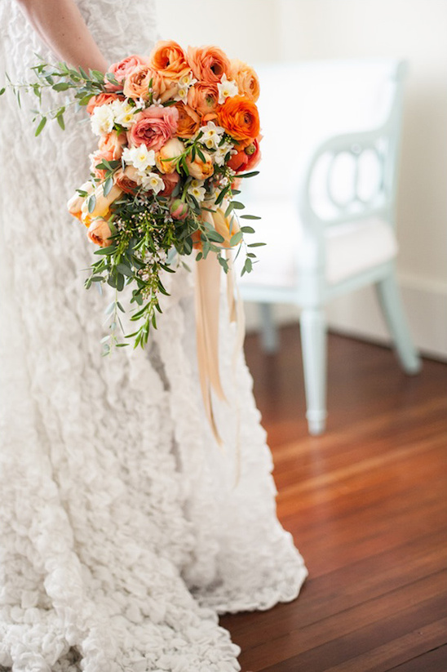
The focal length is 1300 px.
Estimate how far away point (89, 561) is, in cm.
217.9
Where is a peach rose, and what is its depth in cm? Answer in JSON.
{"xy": [153, 126], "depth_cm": 192.6}
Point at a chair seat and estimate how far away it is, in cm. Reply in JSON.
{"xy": [339, 246], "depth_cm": 287.6}
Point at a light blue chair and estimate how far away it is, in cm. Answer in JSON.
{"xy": [328, 203], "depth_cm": 311.6}
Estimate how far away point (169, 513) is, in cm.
222.1
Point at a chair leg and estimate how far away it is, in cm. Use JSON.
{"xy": [315, 367], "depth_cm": 286.0}
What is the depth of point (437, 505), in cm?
252.0
